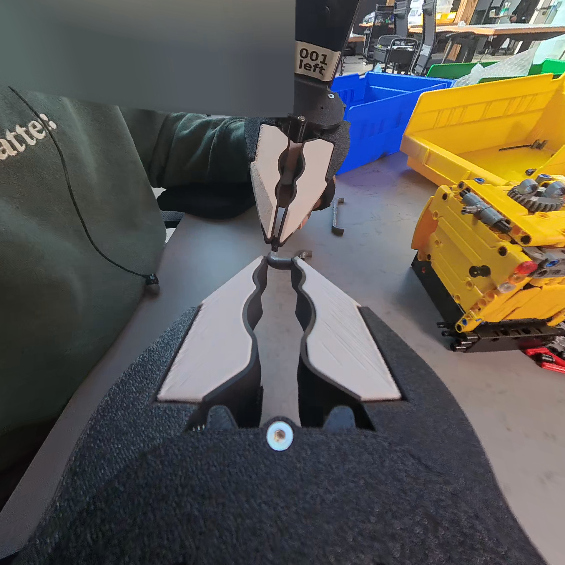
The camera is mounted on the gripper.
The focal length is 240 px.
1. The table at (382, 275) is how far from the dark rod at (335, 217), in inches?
4.3 in or so.
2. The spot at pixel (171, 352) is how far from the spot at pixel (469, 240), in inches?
7.5 in or so.
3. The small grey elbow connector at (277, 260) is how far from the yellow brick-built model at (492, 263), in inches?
5.2 in or so.
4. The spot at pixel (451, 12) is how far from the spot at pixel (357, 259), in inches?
229.3 in or so.
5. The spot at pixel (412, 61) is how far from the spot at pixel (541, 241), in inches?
104.3 in or so.
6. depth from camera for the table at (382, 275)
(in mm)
Maybe 256 mm.
